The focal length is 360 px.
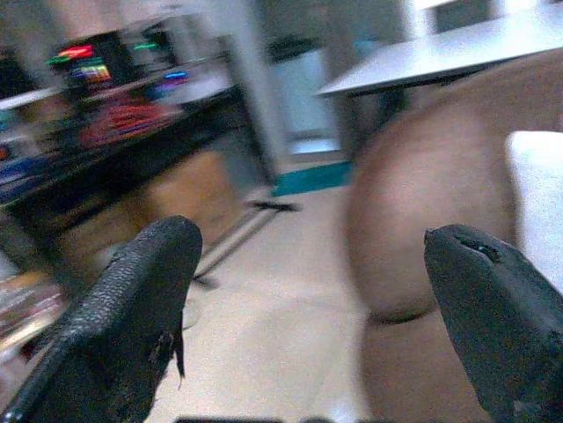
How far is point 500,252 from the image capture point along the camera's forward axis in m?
0.071

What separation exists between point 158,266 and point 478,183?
72.0 cm

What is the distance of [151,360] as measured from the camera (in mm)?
70

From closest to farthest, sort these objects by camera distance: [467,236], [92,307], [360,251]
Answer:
[92,307]
[467,236]
[360,251]

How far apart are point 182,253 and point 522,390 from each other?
7.0 cm

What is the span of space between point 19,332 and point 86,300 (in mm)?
1508

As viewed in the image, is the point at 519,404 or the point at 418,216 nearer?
the point at 519,404

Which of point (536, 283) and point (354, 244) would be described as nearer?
point (536, 283)

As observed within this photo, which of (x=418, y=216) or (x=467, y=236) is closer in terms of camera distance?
(x=467, y=236)

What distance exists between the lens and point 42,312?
49.84 inches

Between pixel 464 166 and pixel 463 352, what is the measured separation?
666mm

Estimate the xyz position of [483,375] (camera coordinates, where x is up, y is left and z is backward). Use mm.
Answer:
(-35, -42, -76)

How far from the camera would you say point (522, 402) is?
2.48 inches

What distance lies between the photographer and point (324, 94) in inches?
39.90

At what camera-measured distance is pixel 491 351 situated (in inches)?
2.88

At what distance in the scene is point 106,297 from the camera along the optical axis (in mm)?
60

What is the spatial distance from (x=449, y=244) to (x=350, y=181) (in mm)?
607

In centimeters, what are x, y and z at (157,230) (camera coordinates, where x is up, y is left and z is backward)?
(-0.4, 2.8, -7.9)

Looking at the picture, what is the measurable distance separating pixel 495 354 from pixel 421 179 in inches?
24.78

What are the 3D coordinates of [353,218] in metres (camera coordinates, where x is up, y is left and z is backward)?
(-0.012, -0.118, -0.640)

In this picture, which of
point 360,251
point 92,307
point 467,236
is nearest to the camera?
point 92,307

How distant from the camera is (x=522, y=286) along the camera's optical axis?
6.6 cm

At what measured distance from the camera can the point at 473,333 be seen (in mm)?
79
